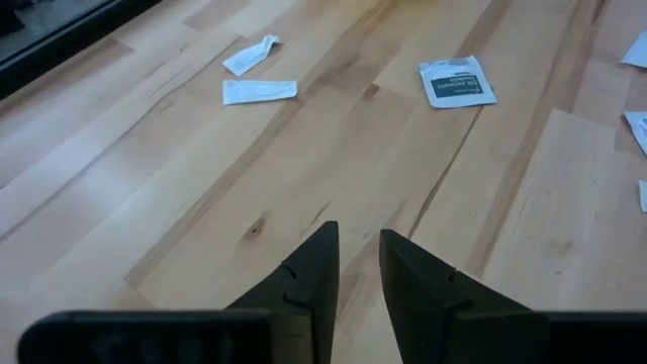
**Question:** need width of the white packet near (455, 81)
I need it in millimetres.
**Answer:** That'd be about 50 mm.

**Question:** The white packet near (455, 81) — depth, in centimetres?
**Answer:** That's 26 cm.

